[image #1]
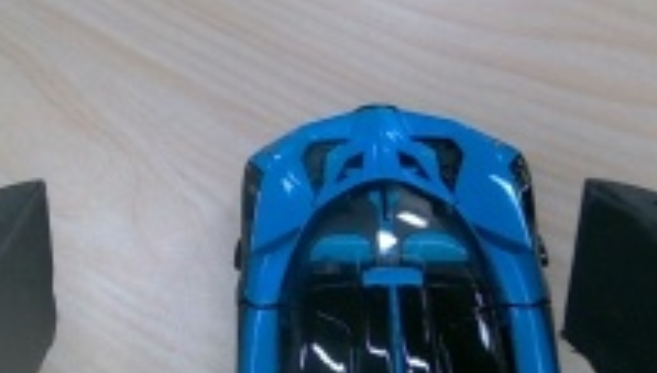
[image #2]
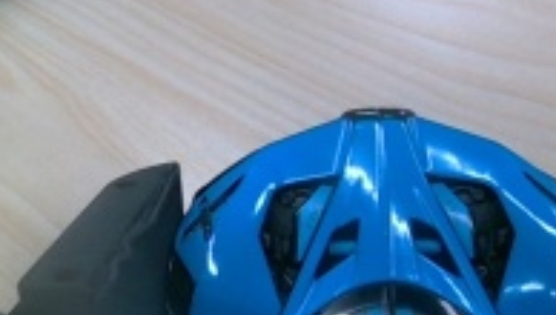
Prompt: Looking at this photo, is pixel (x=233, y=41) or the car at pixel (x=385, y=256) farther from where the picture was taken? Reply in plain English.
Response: Pixel (x=233, y=41), it's more distant.

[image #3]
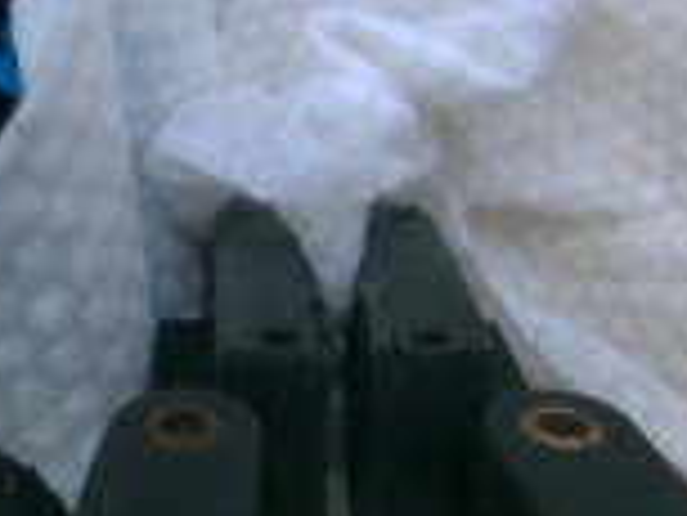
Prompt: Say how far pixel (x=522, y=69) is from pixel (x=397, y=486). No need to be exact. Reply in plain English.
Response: I get 4 cm.

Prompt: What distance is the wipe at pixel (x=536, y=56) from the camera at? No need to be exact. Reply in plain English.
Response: Roughly 8 cm.

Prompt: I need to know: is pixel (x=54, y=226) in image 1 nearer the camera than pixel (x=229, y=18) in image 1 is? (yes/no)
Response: yes

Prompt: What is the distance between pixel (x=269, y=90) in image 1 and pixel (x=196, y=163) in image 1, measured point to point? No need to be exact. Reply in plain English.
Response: Somewhere around 3 cm.

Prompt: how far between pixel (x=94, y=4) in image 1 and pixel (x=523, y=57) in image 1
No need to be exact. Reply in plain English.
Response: roughly 15 cm

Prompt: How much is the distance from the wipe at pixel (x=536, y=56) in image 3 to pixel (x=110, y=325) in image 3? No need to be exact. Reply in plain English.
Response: It's about 4 cm.

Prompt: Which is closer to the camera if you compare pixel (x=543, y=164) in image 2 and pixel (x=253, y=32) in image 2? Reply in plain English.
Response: Pixel (x=543, y=164) in image 2 is closest.

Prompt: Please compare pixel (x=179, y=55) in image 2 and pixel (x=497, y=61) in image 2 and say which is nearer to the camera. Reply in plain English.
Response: That would be pixel (x=497, y=61) in image 2.

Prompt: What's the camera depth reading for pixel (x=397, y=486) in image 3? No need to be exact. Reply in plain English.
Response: It's 7 cm away.

